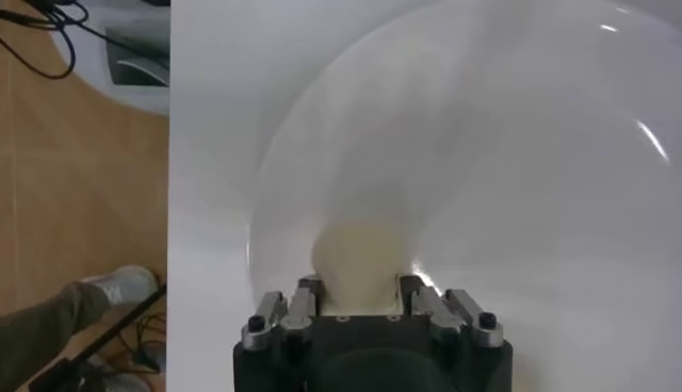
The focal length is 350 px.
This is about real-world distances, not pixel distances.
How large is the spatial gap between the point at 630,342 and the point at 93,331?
1.36 meters

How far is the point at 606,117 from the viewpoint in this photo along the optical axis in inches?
7.95

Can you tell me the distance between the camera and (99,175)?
3.498 feet

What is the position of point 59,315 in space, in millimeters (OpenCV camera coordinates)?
(-757, 301, 923)

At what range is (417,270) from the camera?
23.5 cm

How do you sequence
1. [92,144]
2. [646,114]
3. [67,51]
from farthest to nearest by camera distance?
[92,144]
[67,51]
[646,114]

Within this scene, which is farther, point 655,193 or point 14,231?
point 14,231

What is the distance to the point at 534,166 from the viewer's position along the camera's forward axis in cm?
21.5

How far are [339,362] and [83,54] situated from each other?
0.95 m

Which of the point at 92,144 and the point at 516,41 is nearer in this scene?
the point at 516,41

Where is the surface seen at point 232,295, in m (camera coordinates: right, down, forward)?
(-0.082, 0.069, 0.258)

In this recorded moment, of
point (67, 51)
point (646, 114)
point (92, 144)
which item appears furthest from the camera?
point (92, 144)

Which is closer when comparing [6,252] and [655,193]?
[655,193]

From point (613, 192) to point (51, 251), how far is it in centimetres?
144.8

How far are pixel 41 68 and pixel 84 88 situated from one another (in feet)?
0.49

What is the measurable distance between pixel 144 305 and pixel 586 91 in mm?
916

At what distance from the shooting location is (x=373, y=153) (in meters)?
0.22

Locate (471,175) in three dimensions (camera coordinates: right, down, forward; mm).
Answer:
(80, -17, 221)

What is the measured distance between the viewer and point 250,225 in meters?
0.23

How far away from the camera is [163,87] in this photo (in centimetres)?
77.8

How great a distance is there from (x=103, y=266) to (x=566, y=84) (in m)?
1.30

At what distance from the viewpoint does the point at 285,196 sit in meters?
0.23

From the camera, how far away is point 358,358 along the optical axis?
0.13m
